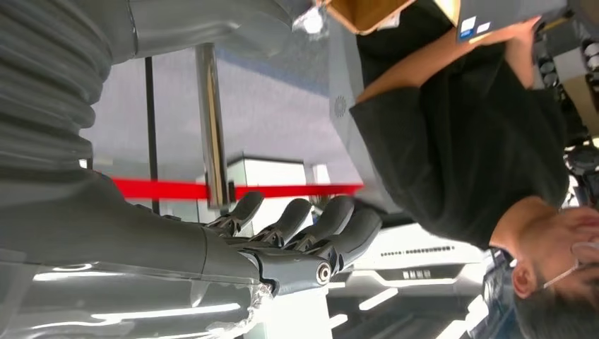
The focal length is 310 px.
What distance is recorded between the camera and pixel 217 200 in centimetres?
79.6
